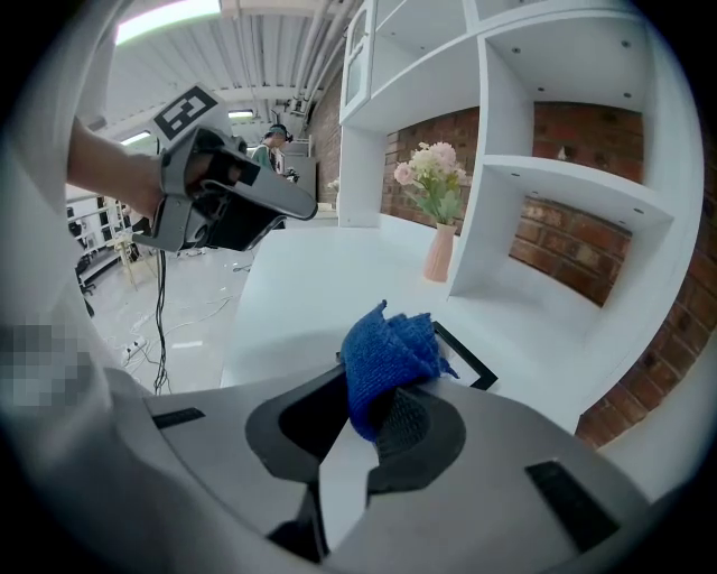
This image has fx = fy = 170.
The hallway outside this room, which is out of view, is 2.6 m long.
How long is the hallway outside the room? The hallway is 2.6 m long.
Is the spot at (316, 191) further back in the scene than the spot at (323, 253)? yes
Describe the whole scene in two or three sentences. A wide, fisheye view looks along a gripper that is pinching a blue cloth above a white desk with a shelving unit, where a pink vase of pale flowers stands. On the left, a hand holds another gripper device with a black-and-white square marker on it. Behind are a brick wall, a bright room with a shiny floor and ceiling lights, and a person in the distance.
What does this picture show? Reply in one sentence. A gripper holds a bunched blue cloth over a white desk with shelves, while a second gripper device is held by a person on the left.
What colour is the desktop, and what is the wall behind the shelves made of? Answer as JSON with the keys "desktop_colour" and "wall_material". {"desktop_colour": "white", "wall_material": "brick"}
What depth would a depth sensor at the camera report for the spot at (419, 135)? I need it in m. 0.617
